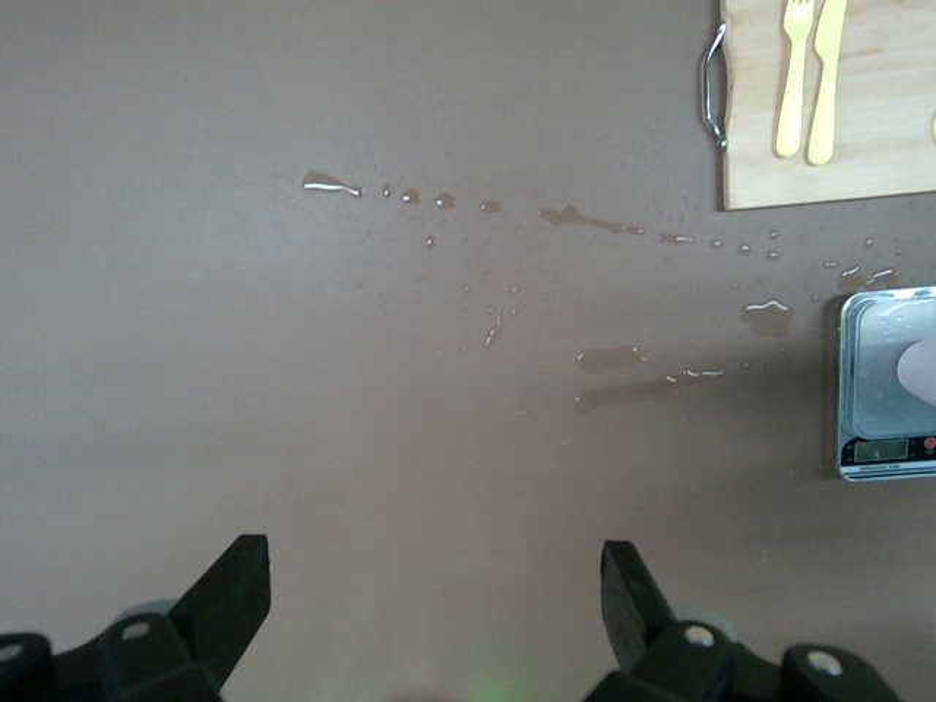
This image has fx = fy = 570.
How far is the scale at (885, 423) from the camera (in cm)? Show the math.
Physical size ≈ 20.1 cm
Edge pixels: (886, 291), (886, 478)
Apparent size = 478 - 291 = 187 px
Distance from the camera = focal length · physical size / apparent size = 570 · 20.1 / 187 = 61.3 cm
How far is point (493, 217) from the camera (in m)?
0.589
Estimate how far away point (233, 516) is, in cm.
66.2
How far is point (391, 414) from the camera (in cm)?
63.2
